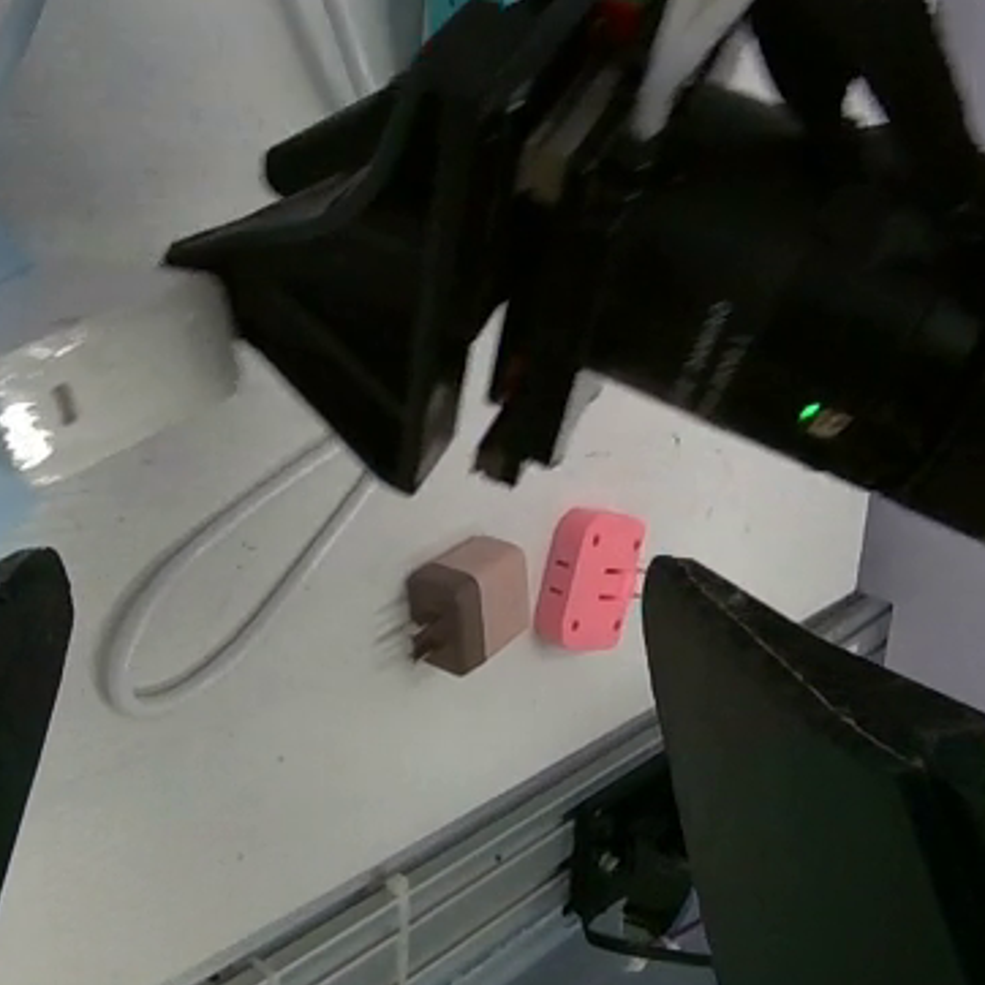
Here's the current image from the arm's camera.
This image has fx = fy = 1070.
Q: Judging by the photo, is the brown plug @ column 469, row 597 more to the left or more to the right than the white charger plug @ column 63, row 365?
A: Right
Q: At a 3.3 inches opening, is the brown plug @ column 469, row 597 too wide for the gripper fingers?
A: No
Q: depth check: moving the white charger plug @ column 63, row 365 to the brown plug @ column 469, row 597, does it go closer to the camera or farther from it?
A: Farther
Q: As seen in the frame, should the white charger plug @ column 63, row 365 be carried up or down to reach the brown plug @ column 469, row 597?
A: Down
